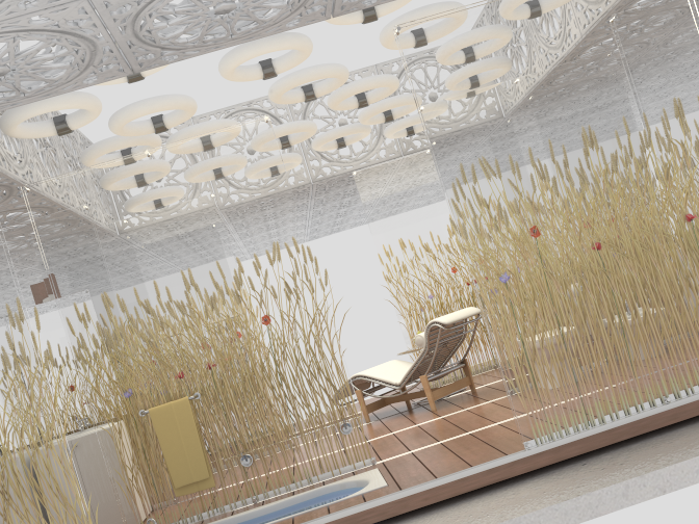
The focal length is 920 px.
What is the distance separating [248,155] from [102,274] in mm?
1322

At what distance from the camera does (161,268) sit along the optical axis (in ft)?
21.4

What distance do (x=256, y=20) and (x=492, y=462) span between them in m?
2.86

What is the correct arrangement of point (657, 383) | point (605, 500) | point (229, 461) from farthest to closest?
point (229, 461)
point (657, 383)
point (605, 500)

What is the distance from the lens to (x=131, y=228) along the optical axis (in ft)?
21.4

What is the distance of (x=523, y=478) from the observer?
5.39m

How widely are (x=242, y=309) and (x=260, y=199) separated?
79 cm

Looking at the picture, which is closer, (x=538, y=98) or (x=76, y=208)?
(x=538, y=98)

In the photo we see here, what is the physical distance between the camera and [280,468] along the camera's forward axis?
21.2 ft

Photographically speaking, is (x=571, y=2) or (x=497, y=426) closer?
(x=571, y=2)

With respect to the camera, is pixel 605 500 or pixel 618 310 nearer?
pixel 605 500

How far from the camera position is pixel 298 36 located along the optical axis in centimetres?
661

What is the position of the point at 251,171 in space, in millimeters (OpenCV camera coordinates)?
(-698, -645, 6604)

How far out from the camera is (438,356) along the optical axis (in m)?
8.71

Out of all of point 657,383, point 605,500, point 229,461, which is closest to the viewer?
point 605,500

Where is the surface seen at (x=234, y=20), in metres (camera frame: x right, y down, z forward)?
(-0.63, -1.32, 5.11)

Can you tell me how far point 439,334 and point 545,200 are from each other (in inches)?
117

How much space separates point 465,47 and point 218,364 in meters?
2.74

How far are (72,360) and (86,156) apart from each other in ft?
5.73

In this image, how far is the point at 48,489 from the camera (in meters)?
5.14

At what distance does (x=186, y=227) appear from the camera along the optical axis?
21.5 ft

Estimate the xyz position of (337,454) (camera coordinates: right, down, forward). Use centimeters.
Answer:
(-8, 137, 648)

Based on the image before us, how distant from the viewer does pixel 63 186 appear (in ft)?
21.4
